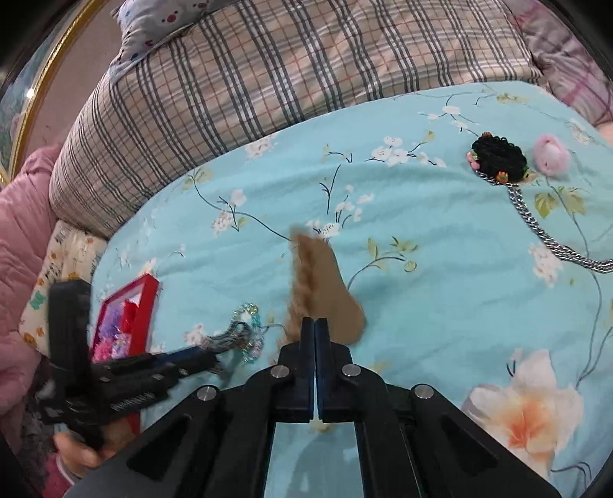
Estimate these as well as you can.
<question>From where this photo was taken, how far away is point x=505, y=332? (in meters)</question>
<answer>0.107 meters</answer>
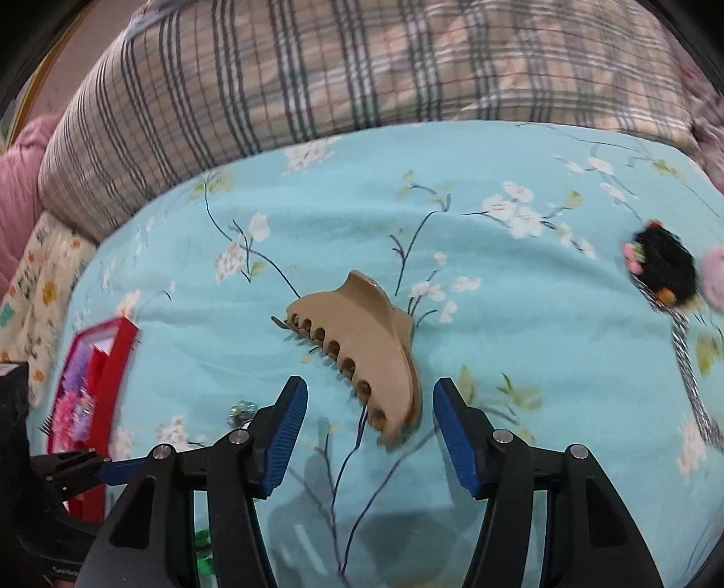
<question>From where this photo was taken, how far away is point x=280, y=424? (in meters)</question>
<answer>0.083 meters</answer>
